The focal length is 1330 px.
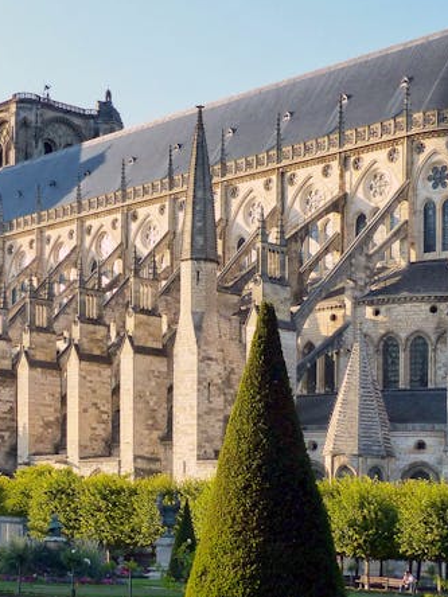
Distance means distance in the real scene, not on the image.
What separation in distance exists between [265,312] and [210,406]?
1118 inches

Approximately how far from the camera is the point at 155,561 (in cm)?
3918

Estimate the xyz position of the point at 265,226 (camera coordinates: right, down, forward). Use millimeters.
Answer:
(1382, -2386, 44609)

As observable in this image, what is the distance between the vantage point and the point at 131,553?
127 feet

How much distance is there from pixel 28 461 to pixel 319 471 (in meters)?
13.6

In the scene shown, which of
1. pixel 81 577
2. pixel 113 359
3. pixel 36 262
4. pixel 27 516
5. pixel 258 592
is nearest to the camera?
pixel 258 592

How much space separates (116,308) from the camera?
51411 millimetres

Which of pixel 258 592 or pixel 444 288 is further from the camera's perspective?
pixel 444 288

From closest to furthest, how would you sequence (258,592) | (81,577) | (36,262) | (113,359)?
(258,592) → (81,577) → (113,359) → (36,262)

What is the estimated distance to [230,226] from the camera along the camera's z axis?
52233mm

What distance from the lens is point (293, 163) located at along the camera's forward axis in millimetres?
50192

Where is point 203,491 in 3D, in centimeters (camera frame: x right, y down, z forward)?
(-53, 510, 3504)

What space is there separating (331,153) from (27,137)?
1281 inches

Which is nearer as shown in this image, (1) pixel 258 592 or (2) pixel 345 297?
(1) pixel 258 592

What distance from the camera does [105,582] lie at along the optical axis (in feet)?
113

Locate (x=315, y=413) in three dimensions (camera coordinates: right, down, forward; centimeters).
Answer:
(284, 358, 4138)

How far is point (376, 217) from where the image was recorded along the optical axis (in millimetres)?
45238

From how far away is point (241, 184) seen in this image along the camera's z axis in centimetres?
5230

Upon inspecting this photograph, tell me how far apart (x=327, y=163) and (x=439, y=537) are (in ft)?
68.0

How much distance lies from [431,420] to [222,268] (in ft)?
45.9

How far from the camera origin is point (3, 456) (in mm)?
51525

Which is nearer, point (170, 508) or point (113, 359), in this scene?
point (170, 508)

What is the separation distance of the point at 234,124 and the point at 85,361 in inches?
534
